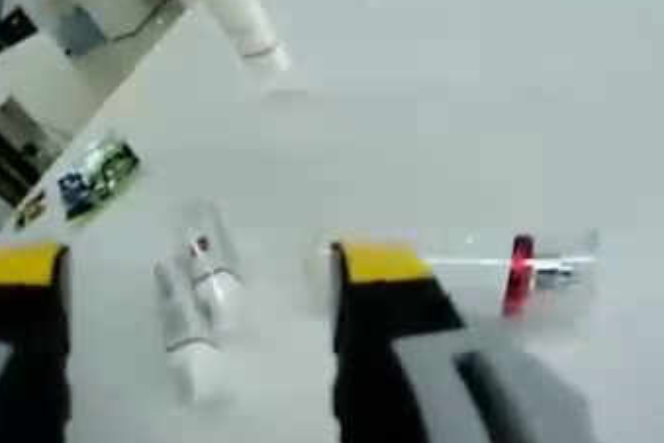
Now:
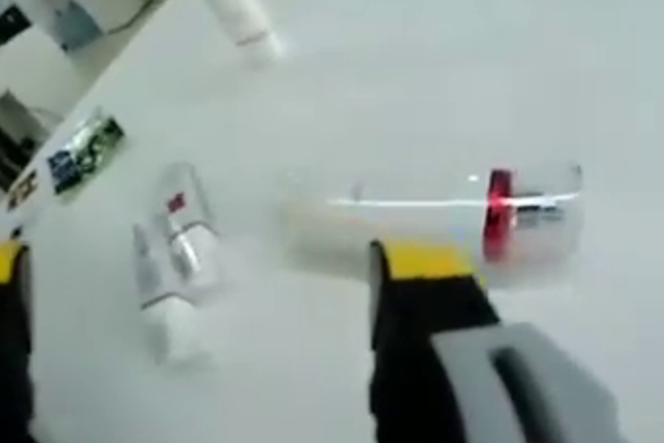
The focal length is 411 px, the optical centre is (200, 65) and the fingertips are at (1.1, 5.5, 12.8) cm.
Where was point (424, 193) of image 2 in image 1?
[445, 250]
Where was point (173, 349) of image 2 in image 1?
[198, 392]
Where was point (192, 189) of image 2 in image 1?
[215, 232]
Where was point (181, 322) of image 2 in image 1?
[207, 366]
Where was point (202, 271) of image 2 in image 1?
[227, 316]
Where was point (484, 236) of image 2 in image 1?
[506, 296]
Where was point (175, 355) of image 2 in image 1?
[200, 398]
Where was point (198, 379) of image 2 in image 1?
[222, 420]
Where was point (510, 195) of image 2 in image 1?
[530, 257]
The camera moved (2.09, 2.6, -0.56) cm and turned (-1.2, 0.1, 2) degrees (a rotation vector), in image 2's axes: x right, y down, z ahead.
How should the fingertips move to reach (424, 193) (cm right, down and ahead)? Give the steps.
In image 1: (445, 250)
Lens distortion: too large to triangulate
Depth by eye ~ 20.1 cm
Right of the camera ~ 12.8 cm
Down from the camera ~ 7.3 cm
Offset = (right, down, depth) - fingertips = (12.8, 7.3, 20.1) - (1.1, 5.5, 12.8) = (11.7, 1.8, 7.3) cm
Would the fingertips close on that exact spot? no
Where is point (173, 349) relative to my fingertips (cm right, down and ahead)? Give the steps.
In image 1: (198, 392)
Lens distortion: too large to triangulate
Depth by eye ~ 19.7 cm
Right of the camera ~ -1.6 cm
Down from the camera ~ 16.6 cm
Offset = (right, down, depth) - fingertips = (-1.6, 16.6, 19.7) - (1.1, 5.5, 12.8) = (-2.7, 11.1, 6.9) cm
Would the fingertips close on that exact spot? no
